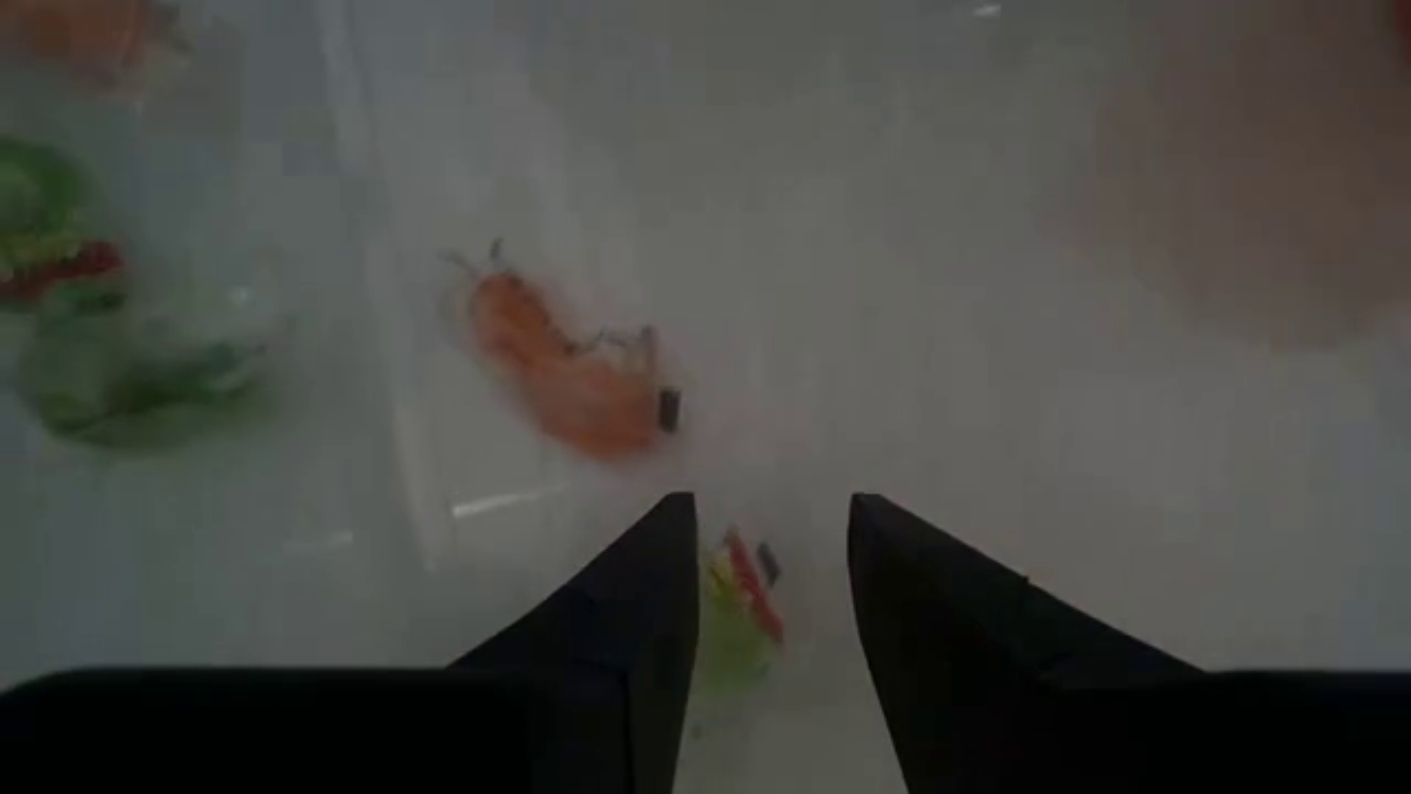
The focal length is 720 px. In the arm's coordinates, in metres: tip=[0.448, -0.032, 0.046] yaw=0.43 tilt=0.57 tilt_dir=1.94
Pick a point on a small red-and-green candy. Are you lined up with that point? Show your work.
Small red-and-green candy: at (748, 601)
Where the gripper would land: (751, 529)
Offset right in the image ≈ 0.000 m
Offset up in the image ≈ -0.015 m
Image right, in the arm's axes = (cos(yaw), sin(yaw)) = (cos(0.43), sin(0.43)) = (0.909, 0.417)
Image up, in the arm's axes = (-sin(yaw), cos(yaw)) = (-0.417, 0.909)
Move = offset right × image right + offset up × image up = 0.000 × (0.909, 0.417) + (-0.015) × (-0.417, 0.909) = (0.006, -0.014) m
New position = tip + move = (0.448, -0.032) + (0.006, -0.014) = (0.454, -0.046) m
Distance to move = √(0.006² + (-0.014)²) = 0.015 m
Lined up (within 0.02 m)? 0.015 < 0.02, so yes
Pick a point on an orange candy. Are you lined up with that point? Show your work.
Orange candy: at (563, 376)
Where the gripper would land: (751, 529)
Offset right in the image ≈ -0.042 m
Offset up in the image ≈ 0.033 m
Image right, in the arm's axes = (cos(yaw), sin(yaw)) = (cos(0.43), sin(0.43)) = (0.909, 0.417)
Image up, in the arm's axes = (-sin(yaw), cos(yaw)) = (-0.417, 0.909)
Move = offset right × image right + offset up × image up = -0.042 × (0.909, 0.417) + 0.033 × (-0.417, 0.909) = (-0.052, 0.012) m
New position = tip + move = (0.448, -0.032) + (-0.052, 0.012) = (0.396, -0.020) m
Distance to move = √((-0.052)² + 0.012²) = 0.053 m
Lined up (within 0.02 m)? 0.053 ≥ 0.02, so no
